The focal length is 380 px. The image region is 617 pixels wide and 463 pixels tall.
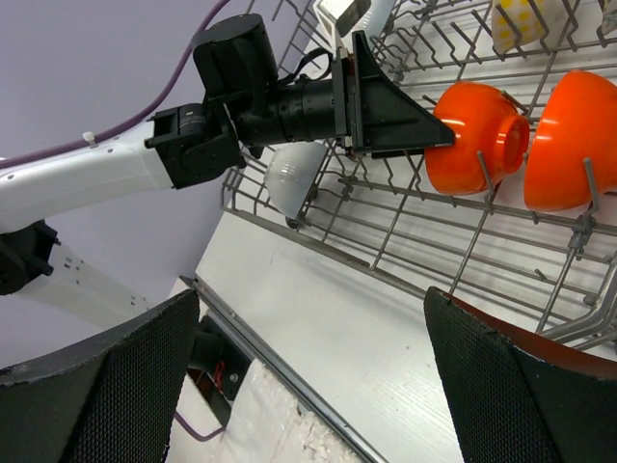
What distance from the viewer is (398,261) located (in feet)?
1.557

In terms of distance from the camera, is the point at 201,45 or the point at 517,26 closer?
the point at 201,45

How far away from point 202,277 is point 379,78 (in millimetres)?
631

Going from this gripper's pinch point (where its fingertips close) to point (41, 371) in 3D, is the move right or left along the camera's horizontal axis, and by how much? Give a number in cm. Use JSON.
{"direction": "left", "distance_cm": 5.0}

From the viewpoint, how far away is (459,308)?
115 millimetres

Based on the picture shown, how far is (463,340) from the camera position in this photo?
109 mm

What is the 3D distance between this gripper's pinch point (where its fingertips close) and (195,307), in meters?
0.045

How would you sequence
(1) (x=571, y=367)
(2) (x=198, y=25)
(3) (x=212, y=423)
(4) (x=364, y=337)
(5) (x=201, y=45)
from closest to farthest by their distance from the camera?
(1) (x=571, y=367) < (5) (x=201, y=45) < (4) (x=364, y=337) < (3) (x=212, y=423) < (2) (x=198, y=25)

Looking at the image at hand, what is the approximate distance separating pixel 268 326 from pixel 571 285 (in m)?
0.423

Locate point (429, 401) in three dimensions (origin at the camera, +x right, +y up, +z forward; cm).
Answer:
(11.6, -16.9, 38.7)

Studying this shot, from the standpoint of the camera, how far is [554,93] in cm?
26.9

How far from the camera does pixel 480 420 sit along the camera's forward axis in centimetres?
9.9

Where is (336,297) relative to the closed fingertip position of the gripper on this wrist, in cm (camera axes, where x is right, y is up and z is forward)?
(3.0, -6.6, 38.0)

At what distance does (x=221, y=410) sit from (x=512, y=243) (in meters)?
0.503

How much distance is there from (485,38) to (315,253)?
37.4 centimetres

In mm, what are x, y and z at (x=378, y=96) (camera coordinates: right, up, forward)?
(53, 120, 323)

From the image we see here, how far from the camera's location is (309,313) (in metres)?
0.555

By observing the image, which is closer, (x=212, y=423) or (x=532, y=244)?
(x=532, y=244)

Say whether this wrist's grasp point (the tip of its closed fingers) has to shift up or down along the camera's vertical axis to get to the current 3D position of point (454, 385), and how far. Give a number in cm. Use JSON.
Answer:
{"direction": "down", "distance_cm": 2.8}

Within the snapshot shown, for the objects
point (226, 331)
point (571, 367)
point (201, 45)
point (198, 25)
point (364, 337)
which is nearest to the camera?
point (571, 367)

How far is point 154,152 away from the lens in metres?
0.366

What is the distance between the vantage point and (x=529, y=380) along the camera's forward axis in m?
0.076

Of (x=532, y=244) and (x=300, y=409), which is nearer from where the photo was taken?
(x=532, y=244)

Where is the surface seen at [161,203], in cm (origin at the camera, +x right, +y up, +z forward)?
(-34.6, 7.7, 84.4)

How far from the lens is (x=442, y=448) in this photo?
36.3 cm

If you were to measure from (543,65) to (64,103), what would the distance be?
77.4cm

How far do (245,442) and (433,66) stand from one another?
1.954 ft
